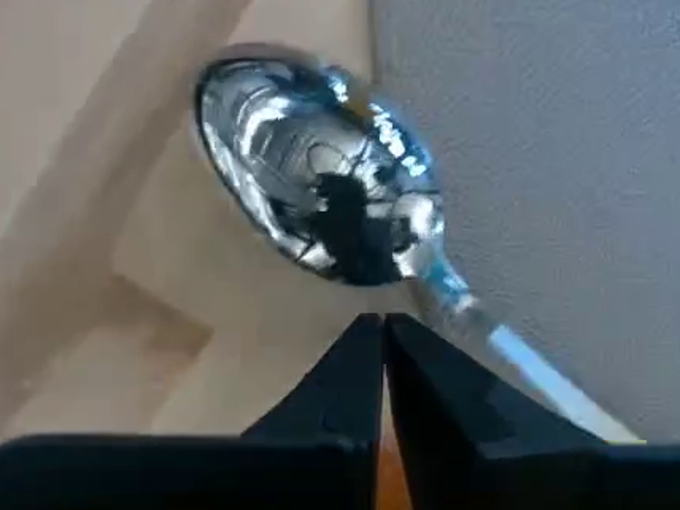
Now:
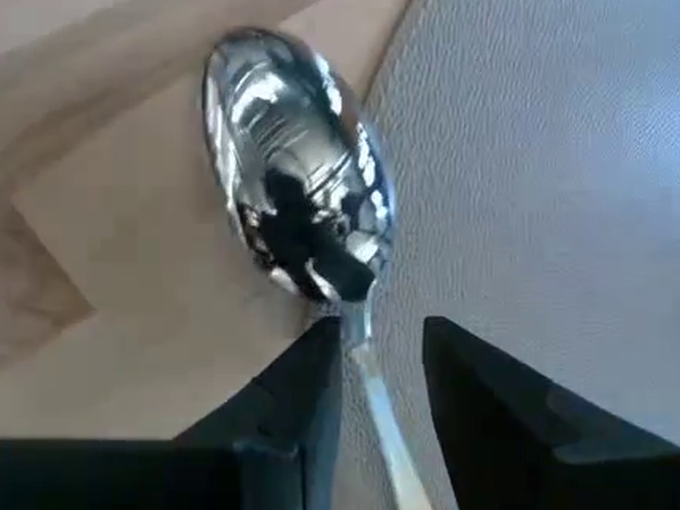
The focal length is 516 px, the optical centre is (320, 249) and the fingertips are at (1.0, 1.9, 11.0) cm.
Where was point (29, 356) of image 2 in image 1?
[179, 385]
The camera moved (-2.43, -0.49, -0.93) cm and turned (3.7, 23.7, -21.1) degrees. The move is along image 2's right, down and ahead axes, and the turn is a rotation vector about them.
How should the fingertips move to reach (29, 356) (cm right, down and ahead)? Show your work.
In image 1: (179, 385)
Lens distortion: small
With the camera's turn undone = (179, 385) rotated by (-3.7, -23.7, 21.1) degrees = (-163, 338)
Parallax in x = -163 - 29 = -192 px
Pixels from centre = -163 - 320 = -483 px
Depth = (focal length * move right - pixels from centre * move ahead) / parallax = (516 * (-2.43) - (-483) * (-0.93)) / (-192) = (-1253.88 - 449.19) / (-192) = -1703.07 / (-192) = 8.9 cm
Right of the camera = (x - centre x) * depth / focal length = (29 - 320) * 8.9 / 516 = -5.0 cm
Down from the camera = (y - centre y) * depth / focal length = (356 - 249) * 8.9 / 516 = 1.8 cm
From the fingertips = (right, down, depth) - fingertips = (-5.0, 1.8, 8.9) - (1.0, 1.9, 11.0) = (-6.0, -0.1, -2.1) cm
Between the fingers? no
